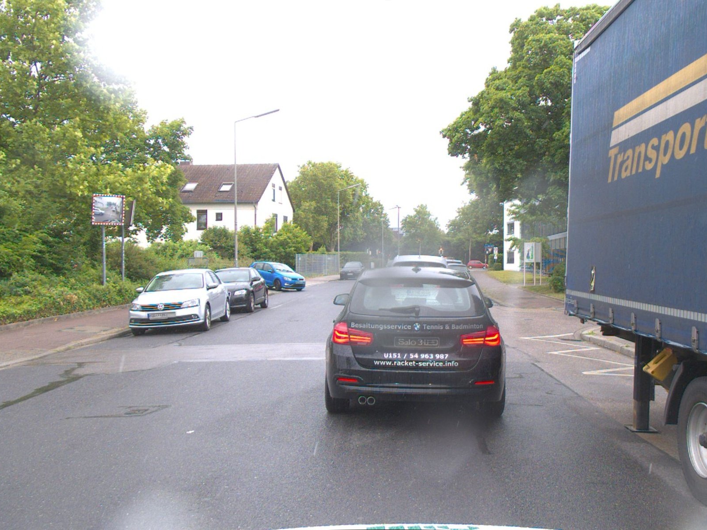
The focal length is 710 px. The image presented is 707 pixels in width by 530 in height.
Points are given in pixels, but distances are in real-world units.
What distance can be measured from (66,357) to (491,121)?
26257mm

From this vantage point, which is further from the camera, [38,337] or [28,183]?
[28,183]

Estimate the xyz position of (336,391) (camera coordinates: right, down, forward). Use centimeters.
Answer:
(-15, 106, 629)

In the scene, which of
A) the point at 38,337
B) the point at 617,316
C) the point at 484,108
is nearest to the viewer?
the point at 617,316

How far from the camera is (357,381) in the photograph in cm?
626

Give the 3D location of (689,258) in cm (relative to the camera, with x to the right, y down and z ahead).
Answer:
(227, -4, 472)

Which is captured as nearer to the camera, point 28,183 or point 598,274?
point 598,274

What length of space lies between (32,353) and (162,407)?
6744mm

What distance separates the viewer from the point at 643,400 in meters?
6.63

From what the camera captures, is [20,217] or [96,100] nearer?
[20,217]

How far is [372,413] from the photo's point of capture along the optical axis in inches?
242

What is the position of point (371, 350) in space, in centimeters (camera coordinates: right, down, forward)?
(16, 71, 622)

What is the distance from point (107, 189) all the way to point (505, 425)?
20.3 m

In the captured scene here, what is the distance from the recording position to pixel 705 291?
447cm

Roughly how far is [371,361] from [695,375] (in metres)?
2.58

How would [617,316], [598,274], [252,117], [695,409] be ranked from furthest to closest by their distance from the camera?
1. [252,117]
2. [598,274]
3. [617,316]
4. [695,409]

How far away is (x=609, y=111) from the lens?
661 cm

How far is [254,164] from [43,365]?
193 ft

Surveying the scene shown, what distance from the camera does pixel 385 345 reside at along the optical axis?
6.28 metres

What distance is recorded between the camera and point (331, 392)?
6493mm

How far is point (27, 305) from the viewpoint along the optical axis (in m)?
17.5

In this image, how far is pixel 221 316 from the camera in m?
18.7

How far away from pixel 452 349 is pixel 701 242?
7.43 feet
